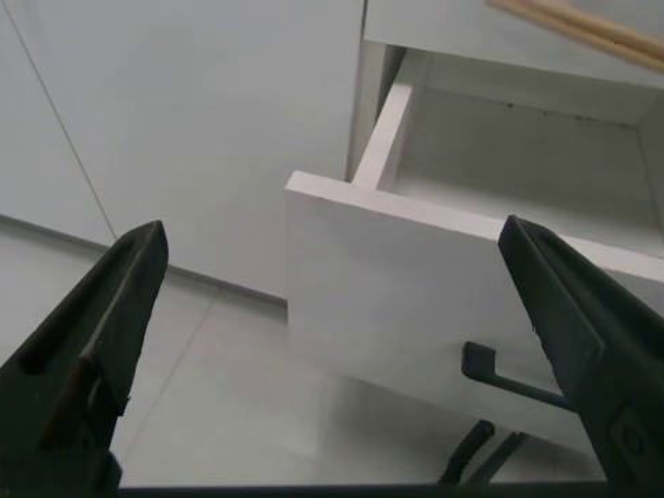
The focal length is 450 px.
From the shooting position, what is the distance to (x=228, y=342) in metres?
0.704

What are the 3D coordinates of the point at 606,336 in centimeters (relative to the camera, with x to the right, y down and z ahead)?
(5.2, 1.7, 9.0)

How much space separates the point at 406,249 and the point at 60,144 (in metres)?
0.493

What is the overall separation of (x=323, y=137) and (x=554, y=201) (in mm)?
262

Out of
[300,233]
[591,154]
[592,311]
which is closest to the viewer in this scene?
[592,311]

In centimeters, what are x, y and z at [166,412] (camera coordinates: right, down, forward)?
(-23.4, 23.2, 62.8)

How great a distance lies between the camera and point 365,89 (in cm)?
38.9

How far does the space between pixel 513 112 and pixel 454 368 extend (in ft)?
1.306

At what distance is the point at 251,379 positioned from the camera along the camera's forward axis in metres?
0.670

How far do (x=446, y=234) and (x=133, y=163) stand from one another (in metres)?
0.426

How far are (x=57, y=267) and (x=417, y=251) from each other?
731mm

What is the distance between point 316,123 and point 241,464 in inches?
17.68

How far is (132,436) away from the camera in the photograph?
0.603 metres

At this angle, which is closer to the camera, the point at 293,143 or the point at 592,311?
the point at 592,311

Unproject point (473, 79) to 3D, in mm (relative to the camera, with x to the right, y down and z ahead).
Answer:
(183, -221, 608)

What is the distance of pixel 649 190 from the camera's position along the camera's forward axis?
1.728ft

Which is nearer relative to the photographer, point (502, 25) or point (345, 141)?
point (502, 25)

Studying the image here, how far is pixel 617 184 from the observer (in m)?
0.528

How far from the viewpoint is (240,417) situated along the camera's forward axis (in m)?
0.635

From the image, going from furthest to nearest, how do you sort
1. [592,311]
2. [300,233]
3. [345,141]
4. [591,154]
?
[591,154] > [345,141] > [300,233] > [592,311]

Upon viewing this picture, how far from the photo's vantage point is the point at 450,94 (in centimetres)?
61.2

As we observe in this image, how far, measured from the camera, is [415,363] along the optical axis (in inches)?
13.71
